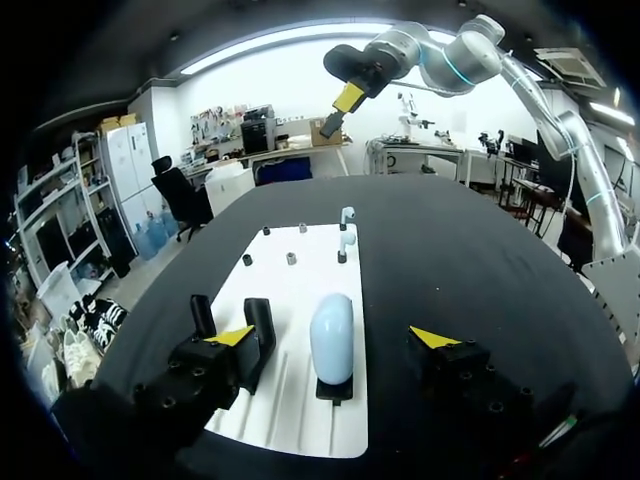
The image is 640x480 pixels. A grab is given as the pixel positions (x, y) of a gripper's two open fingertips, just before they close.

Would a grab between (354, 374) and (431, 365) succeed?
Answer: No

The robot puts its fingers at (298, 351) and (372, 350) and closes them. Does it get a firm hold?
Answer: Yes

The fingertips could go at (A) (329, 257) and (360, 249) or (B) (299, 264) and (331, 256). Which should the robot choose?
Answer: A

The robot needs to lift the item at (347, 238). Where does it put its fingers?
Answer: [[333, 261], [357, 248]]

